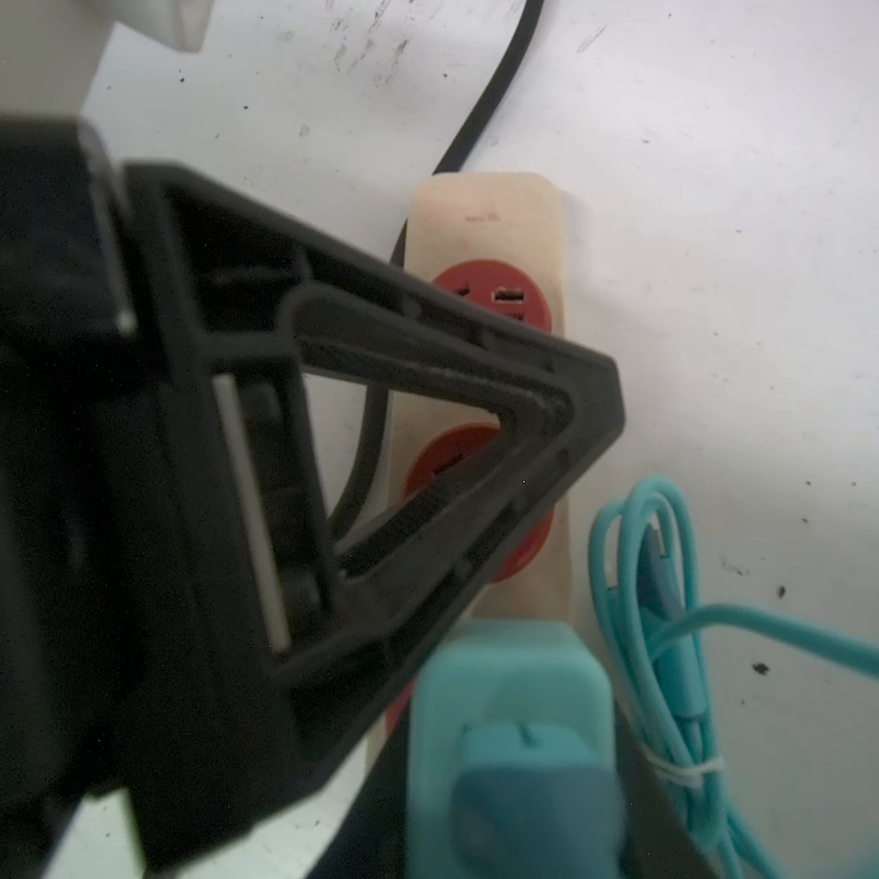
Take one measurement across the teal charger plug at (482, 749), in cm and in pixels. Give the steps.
Physical size ≈ 2.8 cm
Edge pixels: (409, 749), (614, 749)
Size in pixels = 614 - 409 = 205 px
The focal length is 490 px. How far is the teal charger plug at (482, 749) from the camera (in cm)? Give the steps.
Depth = focal length * physical size / size in pixels = 490 * 2.8 / 205 = 6.7 cm
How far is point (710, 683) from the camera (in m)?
0.134
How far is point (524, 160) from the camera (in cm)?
18.8
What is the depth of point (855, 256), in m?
0.168
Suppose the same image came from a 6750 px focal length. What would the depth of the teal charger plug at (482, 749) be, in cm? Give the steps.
Depth = focal length * physical size / size in pixels = 6750 * 2.8 / 205 = 92.2 cm
